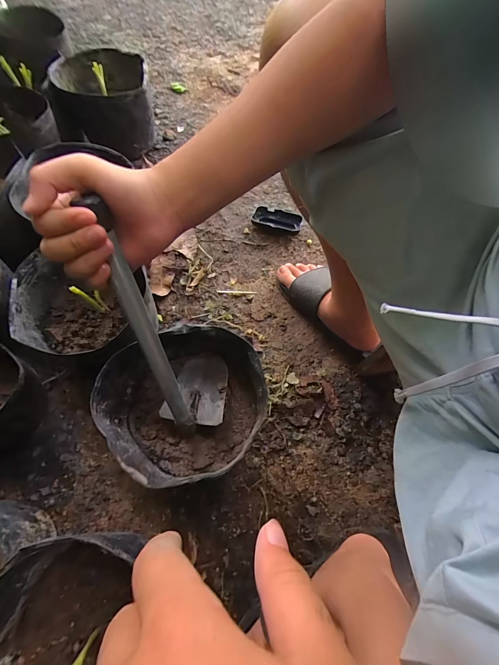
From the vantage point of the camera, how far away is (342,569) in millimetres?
354

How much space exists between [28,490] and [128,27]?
1.39m

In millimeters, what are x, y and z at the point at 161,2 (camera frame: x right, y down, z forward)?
(-323, -1210, 1131)

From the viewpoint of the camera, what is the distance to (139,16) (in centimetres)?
108.5

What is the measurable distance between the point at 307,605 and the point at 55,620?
1.446 ft

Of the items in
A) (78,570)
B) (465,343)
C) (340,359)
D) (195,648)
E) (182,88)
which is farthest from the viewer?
(182,88)

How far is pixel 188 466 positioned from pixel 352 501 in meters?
0.26

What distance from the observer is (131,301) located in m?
0.28

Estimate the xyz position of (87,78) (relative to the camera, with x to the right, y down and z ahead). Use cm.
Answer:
(-37.3, -58.7, 71.2)

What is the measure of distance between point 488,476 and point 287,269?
1.508 ft

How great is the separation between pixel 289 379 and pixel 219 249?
0.31 m

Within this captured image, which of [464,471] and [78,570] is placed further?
[78,570]

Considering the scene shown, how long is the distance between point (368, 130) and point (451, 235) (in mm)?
114

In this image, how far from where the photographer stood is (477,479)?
228 mm

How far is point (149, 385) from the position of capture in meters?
0.46

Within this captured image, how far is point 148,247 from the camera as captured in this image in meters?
0.26

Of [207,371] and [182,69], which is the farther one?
[182,69]

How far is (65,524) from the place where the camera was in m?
0.45

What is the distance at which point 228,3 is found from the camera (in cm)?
117.2

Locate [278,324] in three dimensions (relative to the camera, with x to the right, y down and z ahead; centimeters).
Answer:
(5.5, -1.5, 59.5)

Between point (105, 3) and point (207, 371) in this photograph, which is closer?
point (207, 371)

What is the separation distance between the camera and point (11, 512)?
1.237 ft

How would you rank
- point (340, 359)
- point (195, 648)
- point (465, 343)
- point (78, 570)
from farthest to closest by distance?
point (340, 359), point (78, 570), point (465, 343), point (195, 648)
